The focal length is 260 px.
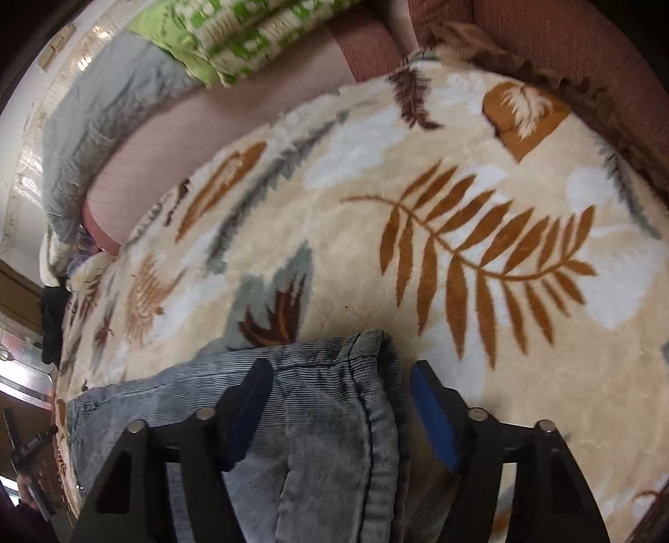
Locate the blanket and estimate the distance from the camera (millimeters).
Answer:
(418, 208), 160 millimeters

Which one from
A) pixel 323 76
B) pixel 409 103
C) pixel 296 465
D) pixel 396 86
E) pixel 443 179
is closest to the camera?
pixel 296 465

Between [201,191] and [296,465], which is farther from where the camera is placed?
[201,191]

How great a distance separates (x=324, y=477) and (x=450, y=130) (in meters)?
0.275

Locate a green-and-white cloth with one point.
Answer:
(242, 37)

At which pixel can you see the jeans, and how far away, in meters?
[317,417], 0.126 meters

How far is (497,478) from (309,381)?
106 millimetres

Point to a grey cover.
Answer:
[96, 125]

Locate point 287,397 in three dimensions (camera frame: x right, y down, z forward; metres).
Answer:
(-0.030, 0.059, 0.137)

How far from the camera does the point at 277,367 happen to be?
0.467 feet

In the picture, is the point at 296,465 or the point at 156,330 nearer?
the point at 296,465

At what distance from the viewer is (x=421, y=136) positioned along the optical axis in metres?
0.189

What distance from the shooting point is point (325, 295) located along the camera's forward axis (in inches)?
6.33

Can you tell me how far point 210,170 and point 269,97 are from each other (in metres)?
0.153

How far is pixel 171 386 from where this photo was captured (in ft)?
0.575

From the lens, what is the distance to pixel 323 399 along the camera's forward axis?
0.128 metres

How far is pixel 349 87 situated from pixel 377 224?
1.041 ft

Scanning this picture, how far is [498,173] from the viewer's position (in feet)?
0.481

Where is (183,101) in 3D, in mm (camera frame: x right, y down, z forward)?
(-263, -326, 278)

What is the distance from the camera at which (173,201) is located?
37.0 cm

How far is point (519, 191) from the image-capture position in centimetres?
13.5
